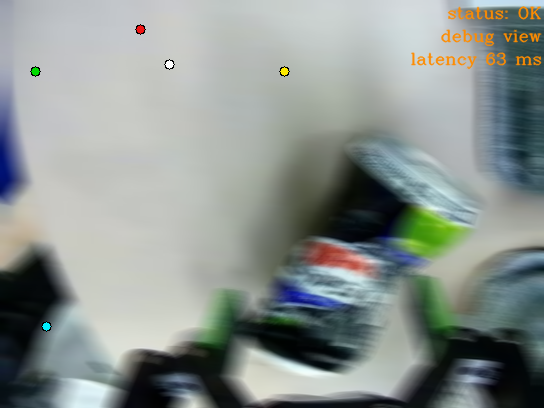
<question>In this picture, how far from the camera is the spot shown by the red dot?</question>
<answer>In this image, the depth of the spot shown by the red dot is roughly 12.9 cm.</answer>
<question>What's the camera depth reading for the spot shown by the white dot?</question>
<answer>The distance between the lens and the spot shown by the white dot is 13.6 cm.</answer>
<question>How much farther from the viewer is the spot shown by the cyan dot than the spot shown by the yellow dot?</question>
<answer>The depth offset of the spot shown by the cyan dot relative to the spot shown by the yellow dot is 68.4 cm.</answer>
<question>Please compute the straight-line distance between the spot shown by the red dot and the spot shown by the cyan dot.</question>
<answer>The Euclidean distance from the spot shown by the red dot to the spot shown by the cyan dot measures 111.2 cm.</answer>
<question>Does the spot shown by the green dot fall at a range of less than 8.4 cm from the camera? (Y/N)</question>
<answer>N</answer>
